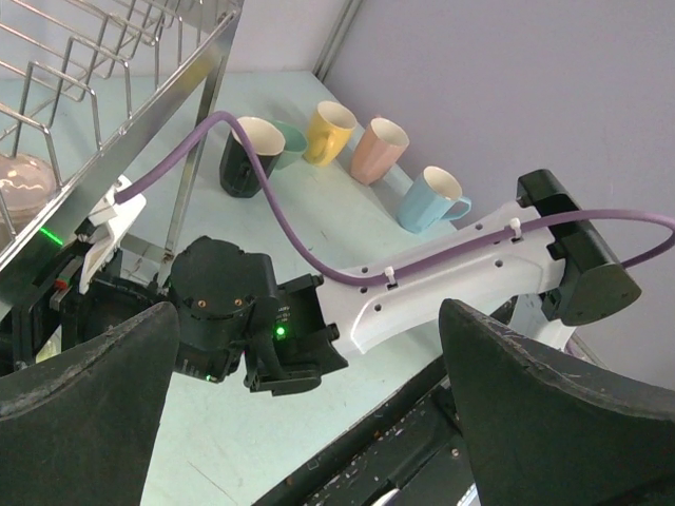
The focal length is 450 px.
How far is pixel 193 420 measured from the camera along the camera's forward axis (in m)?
0.493

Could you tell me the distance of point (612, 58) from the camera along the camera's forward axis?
73.8 cm

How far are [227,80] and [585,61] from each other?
0.659 meters

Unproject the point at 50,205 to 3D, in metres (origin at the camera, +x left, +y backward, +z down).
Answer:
(0.109, -0.164, -0.018)

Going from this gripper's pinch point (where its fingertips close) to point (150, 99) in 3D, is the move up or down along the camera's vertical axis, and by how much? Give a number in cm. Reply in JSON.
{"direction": "up", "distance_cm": 9.6}

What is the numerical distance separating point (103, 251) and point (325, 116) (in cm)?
62.4

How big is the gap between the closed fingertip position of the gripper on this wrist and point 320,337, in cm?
19.8

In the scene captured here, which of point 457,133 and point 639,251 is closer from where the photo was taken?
point 639,251

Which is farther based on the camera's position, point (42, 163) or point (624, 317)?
point (624, 317)

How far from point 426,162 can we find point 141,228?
25.22 inches

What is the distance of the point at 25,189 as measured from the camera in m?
0.386

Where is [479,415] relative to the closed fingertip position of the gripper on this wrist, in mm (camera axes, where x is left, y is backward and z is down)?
(-46, 33, 23)

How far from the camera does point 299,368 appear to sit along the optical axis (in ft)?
1.130

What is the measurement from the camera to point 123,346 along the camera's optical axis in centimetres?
10.3

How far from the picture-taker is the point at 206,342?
0.944ft

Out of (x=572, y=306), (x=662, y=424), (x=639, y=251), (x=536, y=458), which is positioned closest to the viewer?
(x=662, y=424)

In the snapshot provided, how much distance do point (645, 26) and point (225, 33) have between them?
0.687 m

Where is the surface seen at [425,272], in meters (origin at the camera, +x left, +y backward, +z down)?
(-0.066, -0.347, 0.015)

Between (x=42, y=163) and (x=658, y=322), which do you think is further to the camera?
(x=658, y=322)

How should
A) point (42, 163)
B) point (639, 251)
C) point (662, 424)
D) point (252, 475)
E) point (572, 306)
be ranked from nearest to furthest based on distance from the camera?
point (662, 424)
point (572, 306)
point (42, 163)
point (252, 475)
point (639, 251)

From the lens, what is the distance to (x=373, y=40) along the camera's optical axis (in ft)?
3.348

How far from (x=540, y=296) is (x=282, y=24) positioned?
797 mm

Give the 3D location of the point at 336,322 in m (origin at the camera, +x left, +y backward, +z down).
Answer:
(0.001, -0.344, 0.052)

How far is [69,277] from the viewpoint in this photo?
0.908 feet

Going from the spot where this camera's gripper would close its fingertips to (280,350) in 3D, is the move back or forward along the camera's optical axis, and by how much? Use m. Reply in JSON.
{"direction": "forward", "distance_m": 0.196}

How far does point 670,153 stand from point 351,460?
0.664m

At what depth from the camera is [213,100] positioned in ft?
1.286
